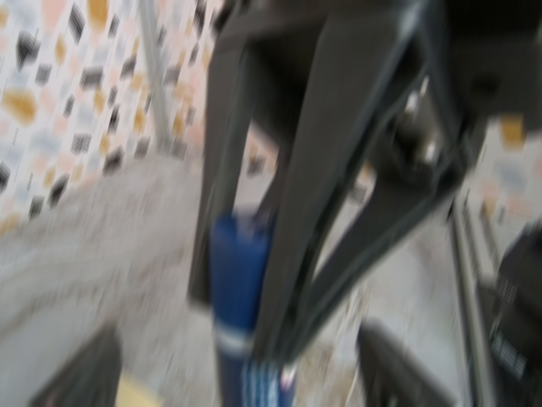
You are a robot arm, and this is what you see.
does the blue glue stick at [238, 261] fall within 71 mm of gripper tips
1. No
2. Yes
2
